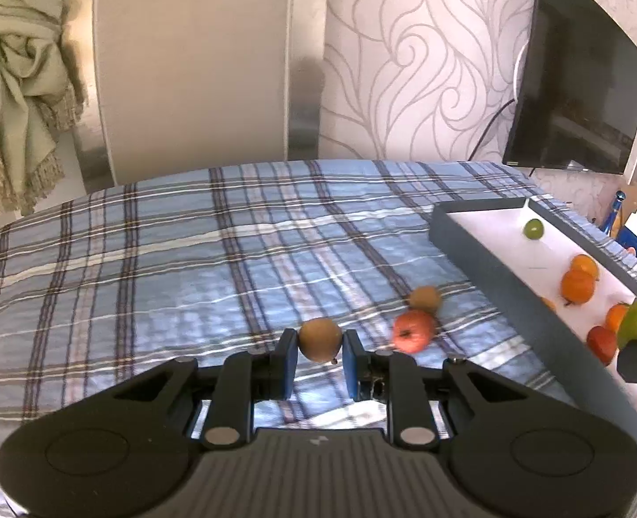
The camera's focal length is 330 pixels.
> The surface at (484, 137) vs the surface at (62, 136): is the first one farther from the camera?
Yes
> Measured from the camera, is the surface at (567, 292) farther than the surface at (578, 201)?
No
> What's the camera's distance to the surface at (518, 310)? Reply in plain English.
The surface at (518, 310) lies at roughly 23.3 cm from the camera.
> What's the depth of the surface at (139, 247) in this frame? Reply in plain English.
In camera coordinates, the surface at (139, 247) has a depth of 30.5 cm.
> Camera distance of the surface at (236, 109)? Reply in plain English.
The surface at (236, 109) has a depth from the camera of 44.9 cm.
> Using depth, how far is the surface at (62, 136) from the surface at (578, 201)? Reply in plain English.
The vector from the surface at (62, 136) to the surface at (578, 201) has a length of 156.8 cm.
